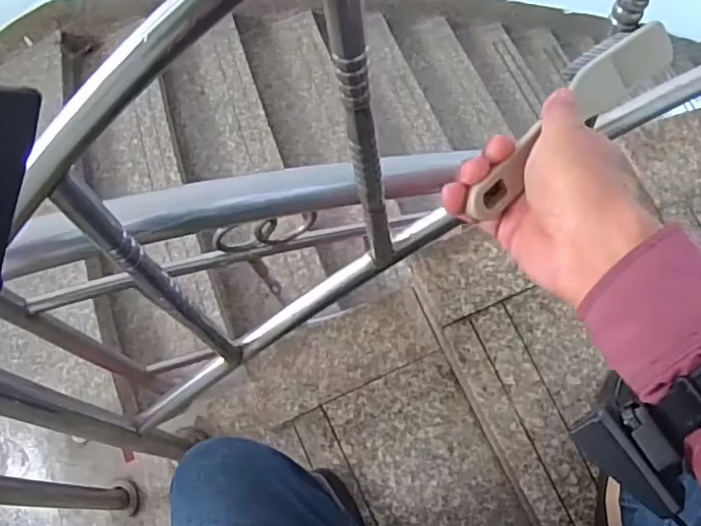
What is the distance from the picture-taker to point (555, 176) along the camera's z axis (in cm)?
31.9

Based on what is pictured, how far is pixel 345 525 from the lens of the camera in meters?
0.477

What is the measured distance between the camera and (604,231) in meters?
0.298

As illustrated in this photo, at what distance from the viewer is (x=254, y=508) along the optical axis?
0.442 meters

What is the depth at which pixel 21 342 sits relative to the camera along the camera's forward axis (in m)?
1.698

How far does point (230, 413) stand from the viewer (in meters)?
1.188

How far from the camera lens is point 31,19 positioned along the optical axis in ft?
6.464

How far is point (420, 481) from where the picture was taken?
3.032 feet
